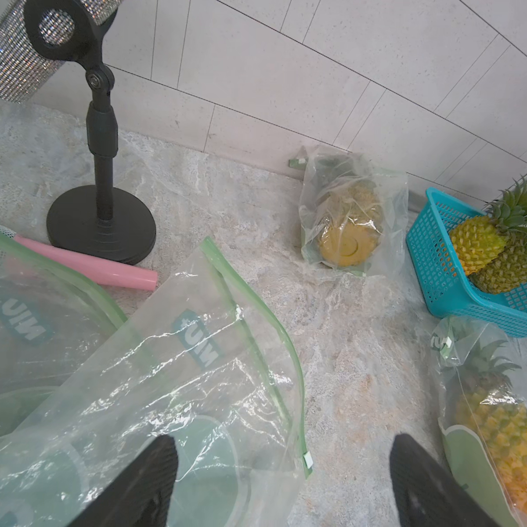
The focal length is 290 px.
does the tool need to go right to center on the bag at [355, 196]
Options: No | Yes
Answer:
Yes
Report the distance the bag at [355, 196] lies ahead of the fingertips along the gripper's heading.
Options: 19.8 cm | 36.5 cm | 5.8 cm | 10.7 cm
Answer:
36.5 cm
